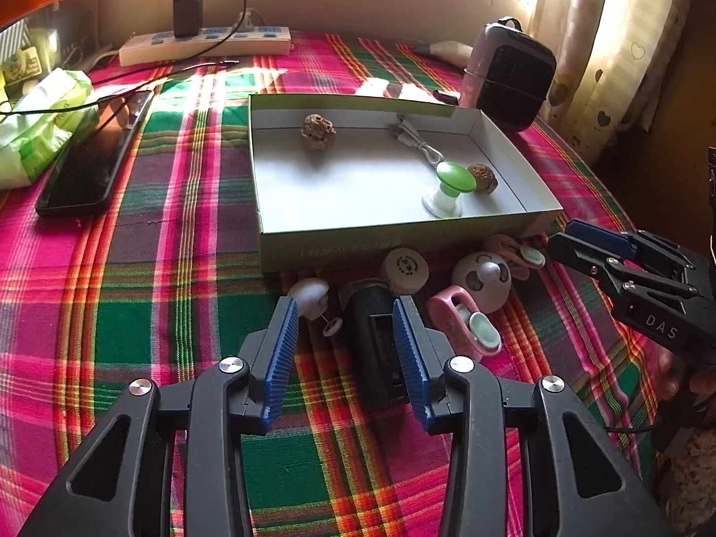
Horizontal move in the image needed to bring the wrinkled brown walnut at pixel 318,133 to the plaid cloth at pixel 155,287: left.
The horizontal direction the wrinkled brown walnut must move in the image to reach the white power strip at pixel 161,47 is left.
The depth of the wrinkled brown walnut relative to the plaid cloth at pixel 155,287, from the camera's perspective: farther.
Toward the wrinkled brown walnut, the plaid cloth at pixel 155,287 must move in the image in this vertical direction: up.
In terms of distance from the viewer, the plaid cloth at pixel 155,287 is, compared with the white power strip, closer.
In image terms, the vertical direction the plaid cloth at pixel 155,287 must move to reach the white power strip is up.
